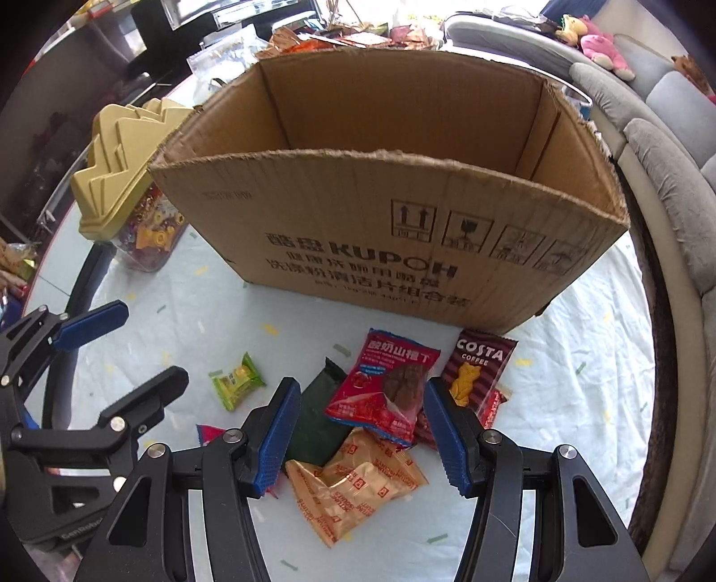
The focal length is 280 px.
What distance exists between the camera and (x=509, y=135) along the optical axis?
166 mm

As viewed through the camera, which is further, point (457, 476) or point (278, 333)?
point (278, 333)

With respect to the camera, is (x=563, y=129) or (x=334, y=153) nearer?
(x=334, y=153)

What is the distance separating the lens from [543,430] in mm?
164

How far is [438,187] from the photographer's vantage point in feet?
0.264

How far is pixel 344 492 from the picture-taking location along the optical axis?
5.29 inches

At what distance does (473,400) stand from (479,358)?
0.098 ft

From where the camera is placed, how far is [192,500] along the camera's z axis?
6.48 inches

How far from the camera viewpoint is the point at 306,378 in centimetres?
20.1

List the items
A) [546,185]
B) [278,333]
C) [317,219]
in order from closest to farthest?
[317,219], [546,185], [278,333]

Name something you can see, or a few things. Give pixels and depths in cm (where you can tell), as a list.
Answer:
- Costa pack [477,372]: 17.1 cm
- green candy [237,379]: 19.1 cm
- orange pack [358,484]: 13.9 cm
- yellow stepped lid [125,179]
- red hawthorn pack [384,385]: 16.6 cm
- open cardboard box [385,242]: 12.0 cm

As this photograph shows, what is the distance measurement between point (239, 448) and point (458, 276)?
119 mm

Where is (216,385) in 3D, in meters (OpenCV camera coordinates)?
(-0.119, 0.063, 0.196)

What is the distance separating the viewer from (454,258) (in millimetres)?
116

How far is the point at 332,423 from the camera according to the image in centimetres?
17.8

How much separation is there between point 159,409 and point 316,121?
0.807 feet

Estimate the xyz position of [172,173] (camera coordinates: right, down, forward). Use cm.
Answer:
(-9.3, -6.6, 10.0)

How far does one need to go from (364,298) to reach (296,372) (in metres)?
0.077
